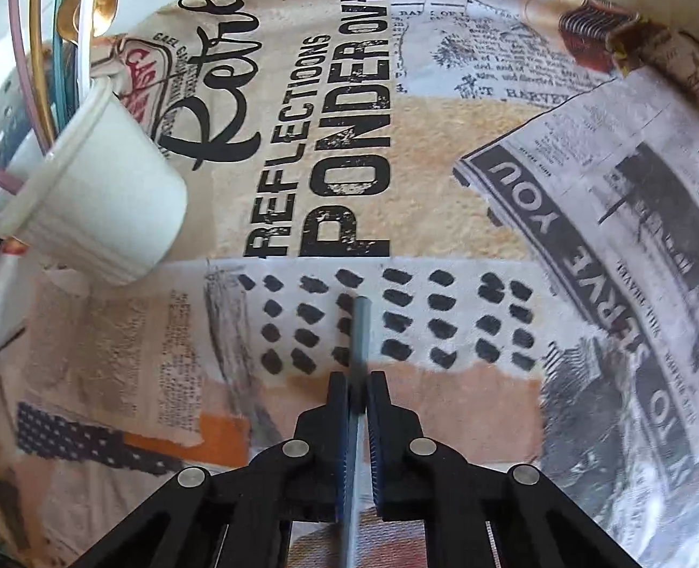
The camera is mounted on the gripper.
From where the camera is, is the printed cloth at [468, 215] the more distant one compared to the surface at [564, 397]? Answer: Yes
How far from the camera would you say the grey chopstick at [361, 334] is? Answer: 133 millimeters
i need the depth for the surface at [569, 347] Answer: 117 millimeters
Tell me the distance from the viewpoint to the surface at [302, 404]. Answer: 128 millimeters
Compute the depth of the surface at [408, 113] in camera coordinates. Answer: 174 millimeters
